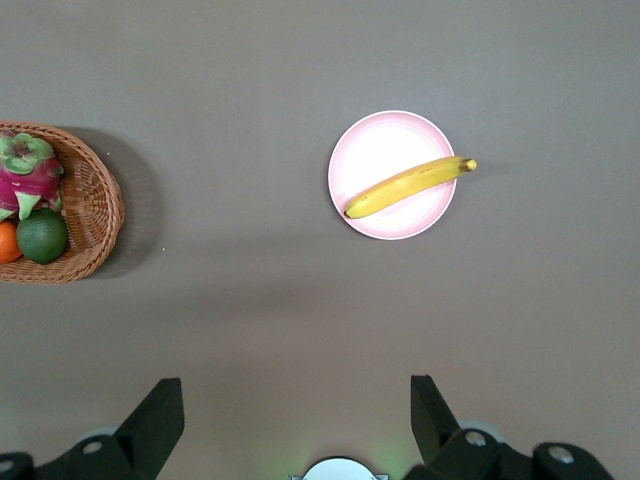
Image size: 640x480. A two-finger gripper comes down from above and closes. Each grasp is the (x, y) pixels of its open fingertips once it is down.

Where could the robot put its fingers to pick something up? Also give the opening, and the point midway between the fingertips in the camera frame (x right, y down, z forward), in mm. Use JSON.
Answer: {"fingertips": [[399, 166], [412, 200]], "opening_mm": 57, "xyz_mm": [127, -88, 588]}

